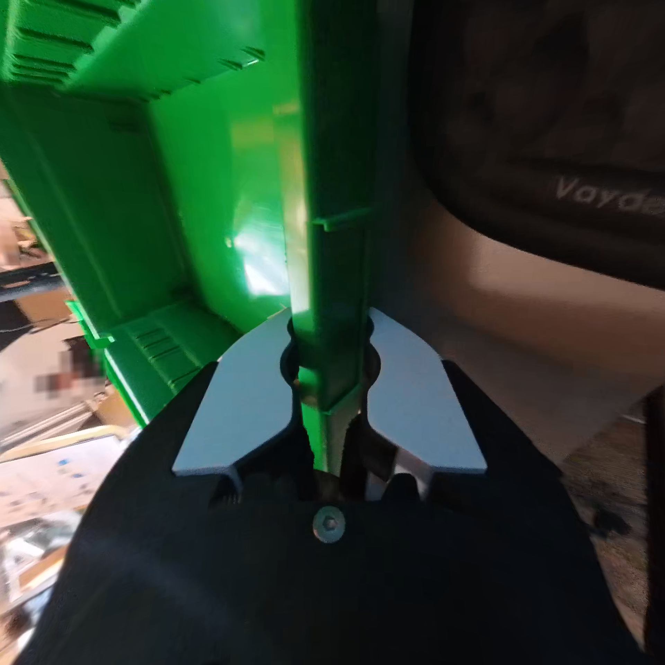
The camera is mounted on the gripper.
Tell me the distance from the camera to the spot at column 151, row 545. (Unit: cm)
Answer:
4.8cm
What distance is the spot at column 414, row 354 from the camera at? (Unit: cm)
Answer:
9.6cm
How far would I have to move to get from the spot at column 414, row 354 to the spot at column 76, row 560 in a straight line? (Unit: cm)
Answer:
9.3cm
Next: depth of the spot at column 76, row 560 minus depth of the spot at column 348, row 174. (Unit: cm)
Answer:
-3.2cm
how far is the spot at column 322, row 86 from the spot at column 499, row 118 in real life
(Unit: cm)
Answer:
4.2cm
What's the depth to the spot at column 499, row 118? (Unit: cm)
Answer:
6.5cm
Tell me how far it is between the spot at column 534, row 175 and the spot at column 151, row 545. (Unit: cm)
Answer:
10.8cm
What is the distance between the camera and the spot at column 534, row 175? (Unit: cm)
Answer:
6.5cm
